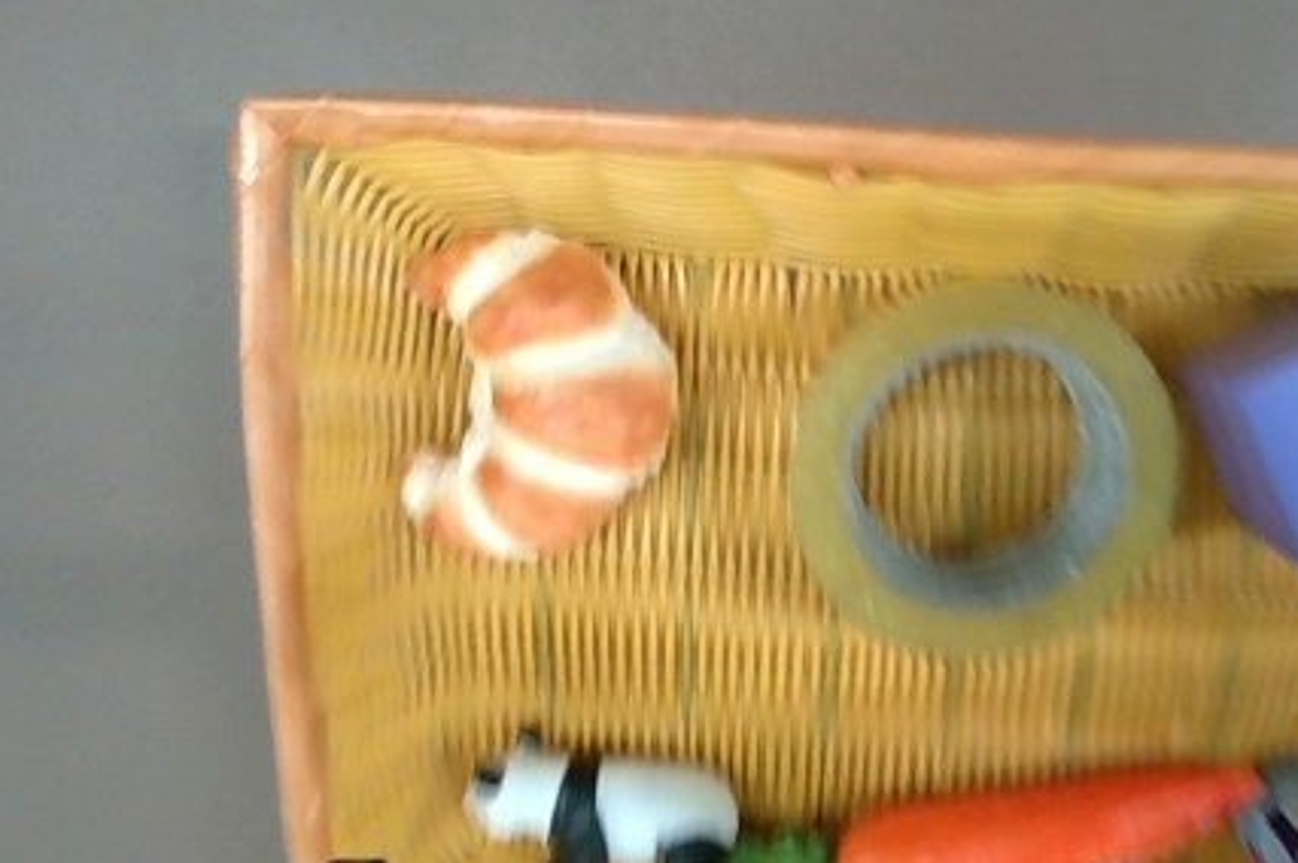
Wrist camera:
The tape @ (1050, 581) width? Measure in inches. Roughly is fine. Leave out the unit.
4
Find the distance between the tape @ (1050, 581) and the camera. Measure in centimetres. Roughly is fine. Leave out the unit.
35
